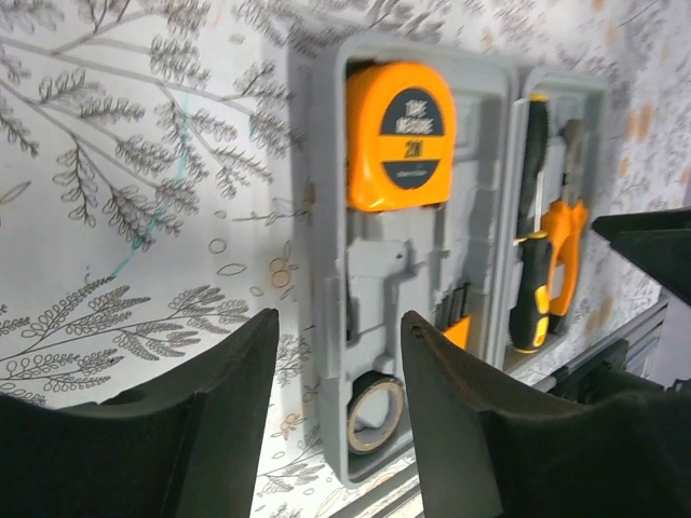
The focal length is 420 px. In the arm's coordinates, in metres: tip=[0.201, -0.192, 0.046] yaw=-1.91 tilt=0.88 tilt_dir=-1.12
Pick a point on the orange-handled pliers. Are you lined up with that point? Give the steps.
Orange-handled pliers: at (565, 220)
Spot straight below the gripper: (279, 288)
Error right in the picture: about 0.209 m
Error up in the picture: about 0.008 m
Picture right, in the arm's axes = (cos(yaw), sin(yaw)) = (cos(-1.91), sin(-1.91)) = (-0.333, -0.943)
Picture up, in the arm's axes = (-sin(yaw), cos(yaw)) = (0.943, -0.333)
Move = error right * picture right + error up * picture up = 0.209 * (-0.333, -0.943) + 0.008 * (0.943, -0.333) = (-0.062, -0.200) m
Target = tip + move = (0.201, -0.192) + (-0.062, -0.200) = (0.139, -0.392) m
Distance to move = sqrt((-0.062)^2 + (-0.200)^2) = 0.209 m
Lined up (within 0.02 m)? 0.209 >= 0.02, so no
